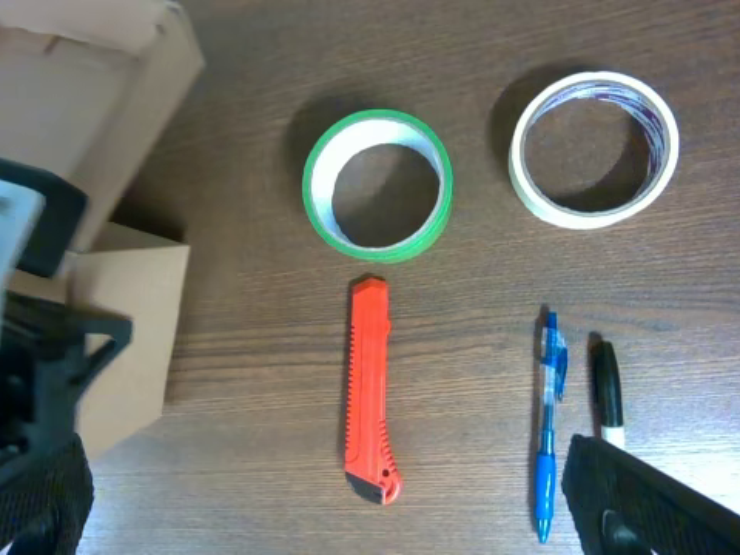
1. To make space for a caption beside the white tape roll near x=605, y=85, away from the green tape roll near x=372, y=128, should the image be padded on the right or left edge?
right
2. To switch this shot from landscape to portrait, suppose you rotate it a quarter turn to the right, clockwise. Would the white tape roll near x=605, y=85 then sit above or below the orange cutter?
below
